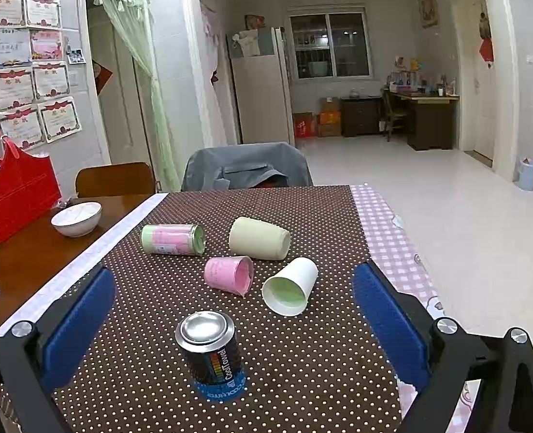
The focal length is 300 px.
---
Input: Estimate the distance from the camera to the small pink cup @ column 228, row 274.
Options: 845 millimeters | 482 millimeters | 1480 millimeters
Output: 482 millimeters
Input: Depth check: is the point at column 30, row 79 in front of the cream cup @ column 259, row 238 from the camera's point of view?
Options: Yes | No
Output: No
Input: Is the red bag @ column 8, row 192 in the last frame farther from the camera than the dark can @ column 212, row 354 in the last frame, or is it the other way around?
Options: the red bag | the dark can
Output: the red bag
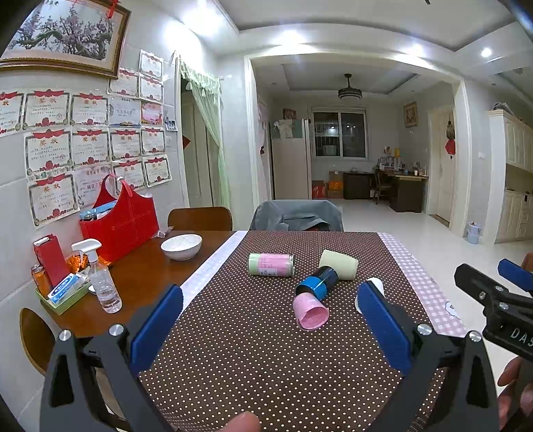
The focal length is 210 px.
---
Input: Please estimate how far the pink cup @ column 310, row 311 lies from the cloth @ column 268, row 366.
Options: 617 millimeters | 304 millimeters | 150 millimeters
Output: 150 millimeters
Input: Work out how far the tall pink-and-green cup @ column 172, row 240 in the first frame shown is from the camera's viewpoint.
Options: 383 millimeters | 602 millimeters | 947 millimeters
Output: 602 millimeters
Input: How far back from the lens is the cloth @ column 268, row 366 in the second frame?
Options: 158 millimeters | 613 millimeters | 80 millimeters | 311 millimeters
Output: 311 millimeters
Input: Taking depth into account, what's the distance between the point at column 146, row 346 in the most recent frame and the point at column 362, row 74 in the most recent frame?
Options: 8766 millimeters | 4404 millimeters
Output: 4404 millimeters
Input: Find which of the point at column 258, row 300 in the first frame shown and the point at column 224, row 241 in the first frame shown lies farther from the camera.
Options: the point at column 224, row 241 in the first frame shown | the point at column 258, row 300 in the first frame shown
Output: the point at column 224, row 241 in the first frame shown
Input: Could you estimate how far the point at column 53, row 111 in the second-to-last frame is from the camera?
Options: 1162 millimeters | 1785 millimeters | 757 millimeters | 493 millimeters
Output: 1162 millimeters
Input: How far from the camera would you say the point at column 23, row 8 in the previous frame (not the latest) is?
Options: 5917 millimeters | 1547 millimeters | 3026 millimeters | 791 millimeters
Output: 791 millimeters
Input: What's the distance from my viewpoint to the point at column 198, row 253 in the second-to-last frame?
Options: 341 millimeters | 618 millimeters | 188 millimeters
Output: 618 millimeters
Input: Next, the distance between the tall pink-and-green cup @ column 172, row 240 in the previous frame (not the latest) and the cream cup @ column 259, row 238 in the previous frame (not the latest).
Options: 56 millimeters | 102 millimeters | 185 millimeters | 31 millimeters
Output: 185 millimeters
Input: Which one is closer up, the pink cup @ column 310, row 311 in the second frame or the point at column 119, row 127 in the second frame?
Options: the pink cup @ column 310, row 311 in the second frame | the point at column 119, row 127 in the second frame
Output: the pink cup @ column 310, row 311 in the second frame
